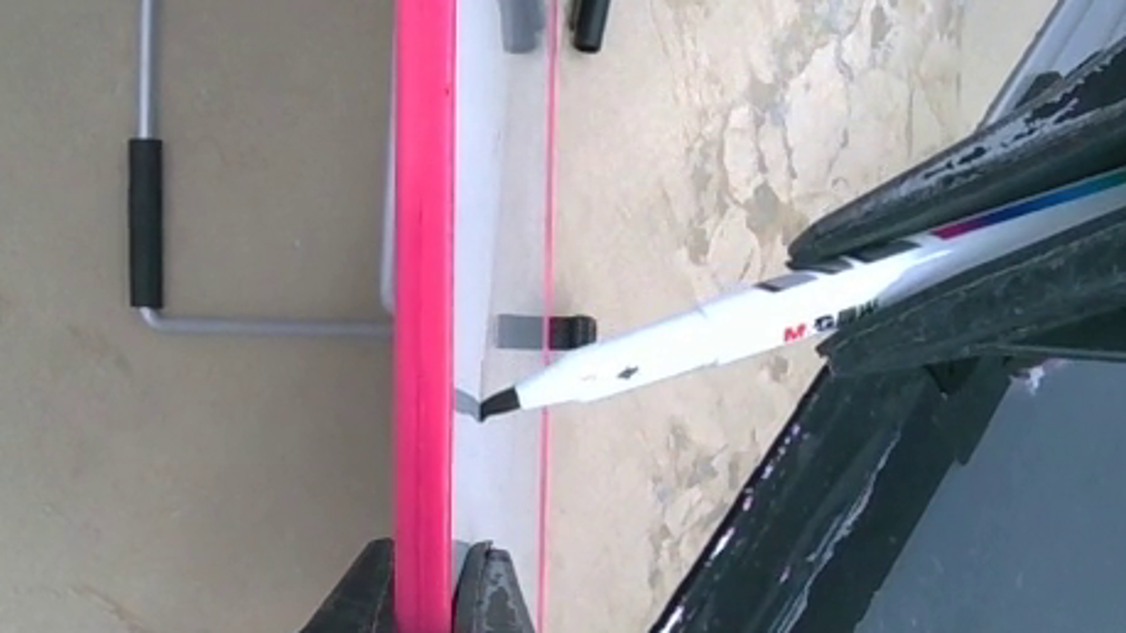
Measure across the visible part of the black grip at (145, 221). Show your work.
True size ≈ 5.2 cm
Edges: (143, 138), (147, 305)
Size in the image = √((147 − 143)² + (305 − 138)²) = 167 px
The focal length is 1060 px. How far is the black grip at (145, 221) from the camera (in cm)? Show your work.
Depth = focal length × true size ÷ size in the image = 1060 × 5.2 ÷ 167 = 33.0 cm
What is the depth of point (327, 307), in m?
0.37
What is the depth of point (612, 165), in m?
0.45
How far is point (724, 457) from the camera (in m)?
0.50
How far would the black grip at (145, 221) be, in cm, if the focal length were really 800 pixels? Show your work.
Depth = focal length × true size ÷ size in the image = 800 × 5.2 ÷ 167 = 24.9 cm
